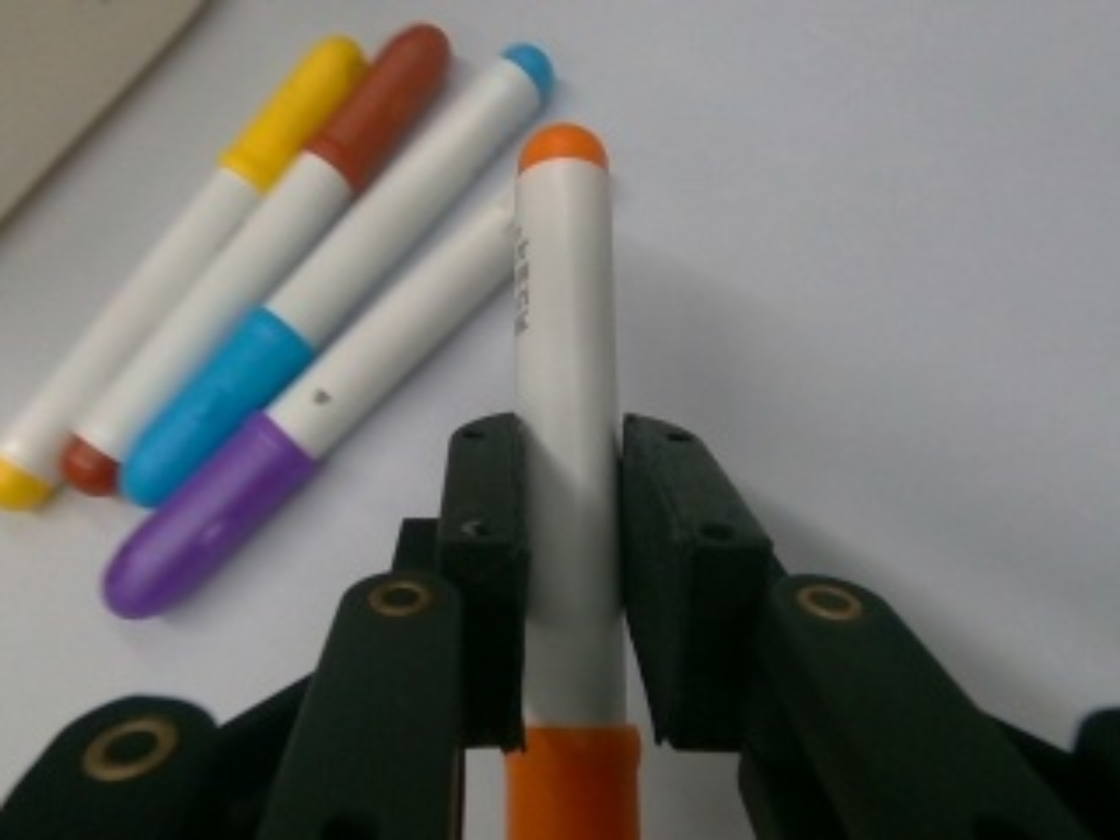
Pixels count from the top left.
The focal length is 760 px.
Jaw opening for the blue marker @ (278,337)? That'd be about 1.5 cm.
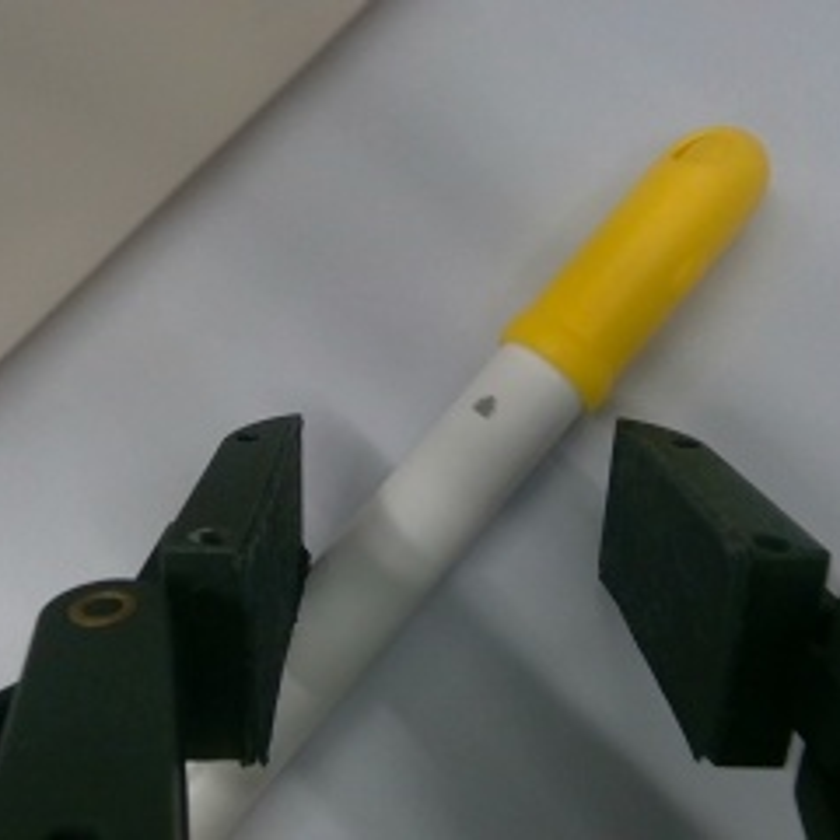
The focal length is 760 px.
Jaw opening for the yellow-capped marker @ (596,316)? That'd be about 1.5 cm.
